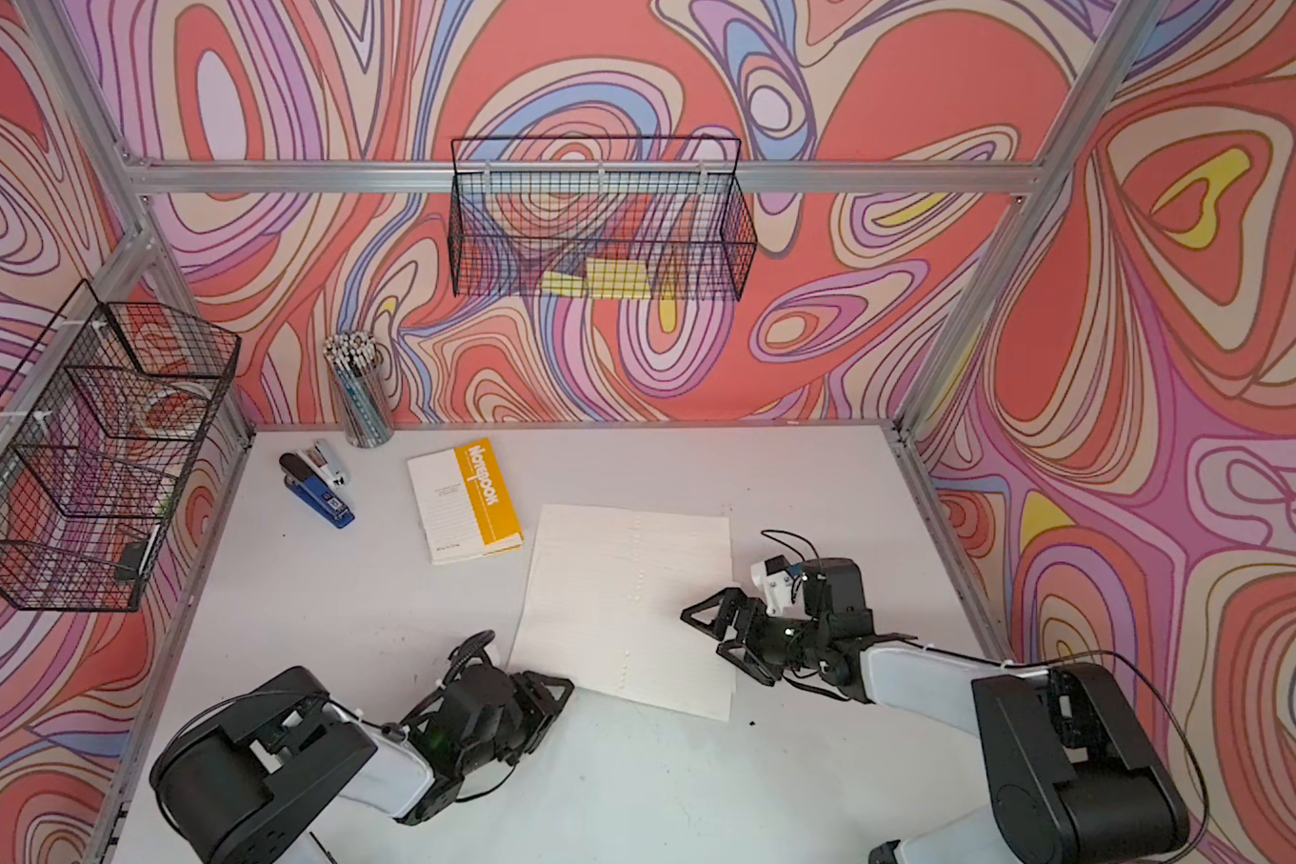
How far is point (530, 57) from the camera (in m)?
0.83
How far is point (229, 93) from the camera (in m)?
0.85
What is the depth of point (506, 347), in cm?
114.3
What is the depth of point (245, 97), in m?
0.85
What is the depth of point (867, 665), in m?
0.67
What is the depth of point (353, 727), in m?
0.51
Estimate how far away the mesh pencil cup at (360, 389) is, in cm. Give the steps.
Actual size ≈ 20.0 cm
Opposite edges: (348, 330), (371, 448)
Size in pixels = √((371 − 348)² + (448 − 330)²) = 120 px
Focal length ≈ 700 px
Distance from the camera = focal length × actual size ÷ size in pixels = 700 × 20.0 ÷ 120 = 116.7 cm
